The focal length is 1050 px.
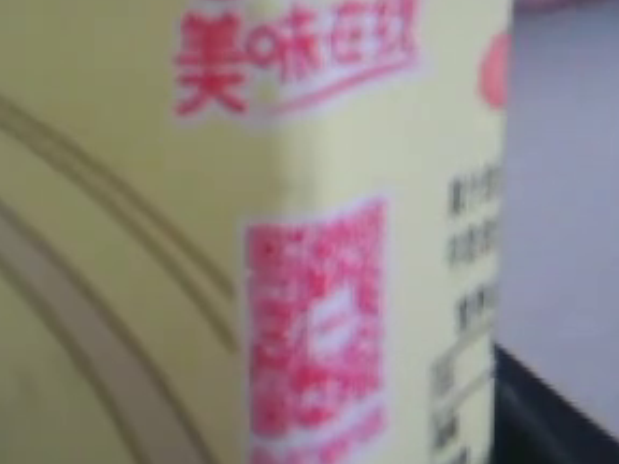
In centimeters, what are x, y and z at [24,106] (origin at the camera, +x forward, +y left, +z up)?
(6.6, 1.8, 0.8)

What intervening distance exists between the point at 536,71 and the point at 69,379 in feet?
0.984

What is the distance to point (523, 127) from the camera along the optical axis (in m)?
0.349

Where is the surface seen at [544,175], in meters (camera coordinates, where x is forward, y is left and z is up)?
(0.352, -0.074, 0.019)

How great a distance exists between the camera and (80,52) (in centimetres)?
6.5

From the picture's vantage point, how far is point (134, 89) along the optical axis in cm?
6.5

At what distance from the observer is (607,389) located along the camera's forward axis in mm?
359

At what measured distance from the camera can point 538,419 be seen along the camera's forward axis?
0.088 meters

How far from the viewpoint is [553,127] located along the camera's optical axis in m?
0.353

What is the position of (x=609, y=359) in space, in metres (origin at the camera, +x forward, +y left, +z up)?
(0.359, -0.093, -0.039)

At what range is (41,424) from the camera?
0.233ft

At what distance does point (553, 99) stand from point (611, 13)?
3.5cm

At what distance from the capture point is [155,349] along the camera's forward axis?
2.69 inches

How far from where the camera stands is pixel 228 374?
68mm
